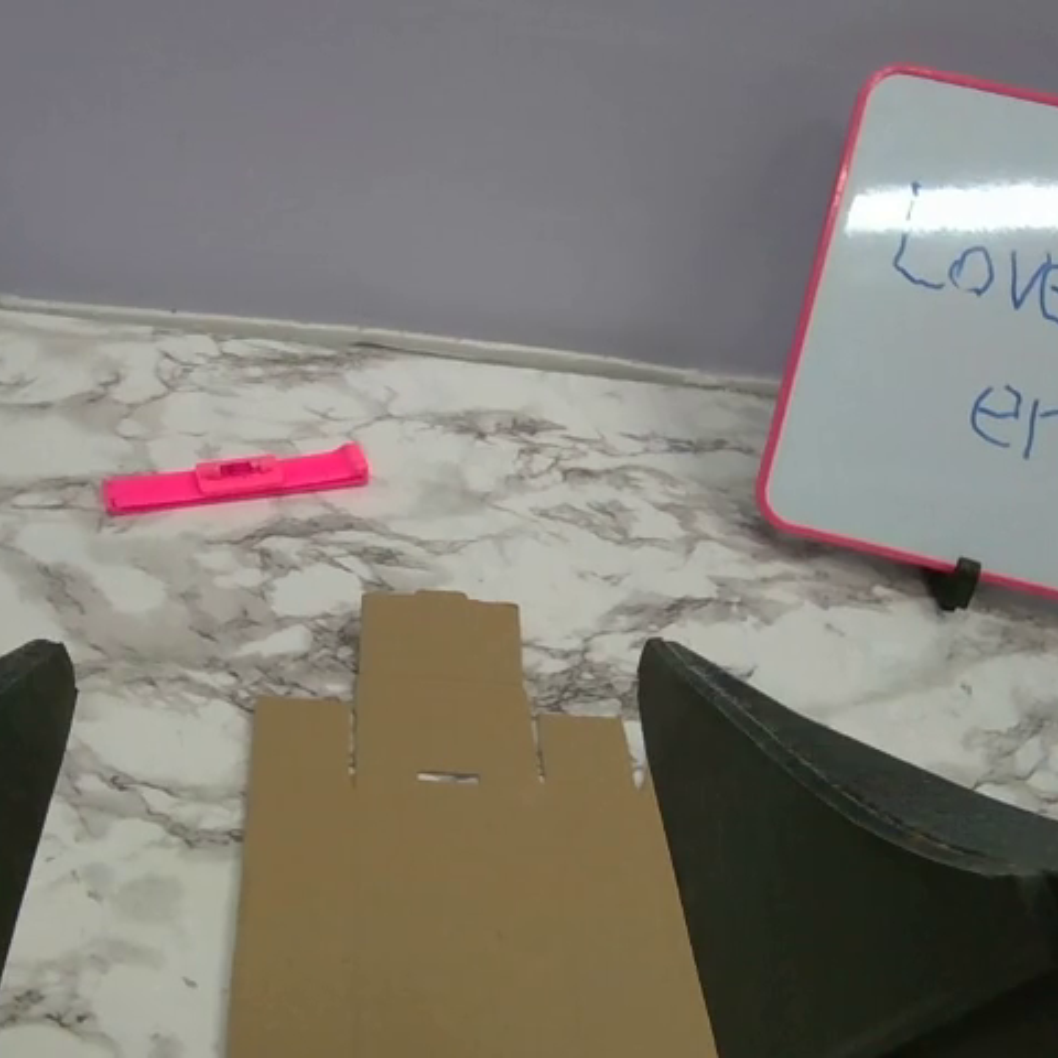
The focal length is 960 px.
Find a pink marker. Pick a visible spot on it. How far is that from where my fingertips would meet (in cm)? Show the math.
Where the fingertips would meet: at (352, 661), depth ≈ 14.9 cm
Pink marker: at (263, 474), depth ≈ 58.0 cm
Forward = object depth − fingertip depth = 58.0 − 14.9 = 43.1 cm
Right of the fingertips ≈ -7.5 cm
Down from the fingertips ≈ -5.8 cm
Straight-line distance = √(forward² + right² + down²) = √(43.1² + (-7.5)² + (-5.8)²) = 44.1 cm
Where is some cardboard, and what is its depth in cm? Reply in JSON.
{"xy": [457, 924], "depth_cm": 40.6}
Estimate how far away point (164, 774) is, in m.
0.436
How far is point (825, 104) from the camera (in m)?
0.637
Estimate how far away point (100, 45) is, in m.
0.595
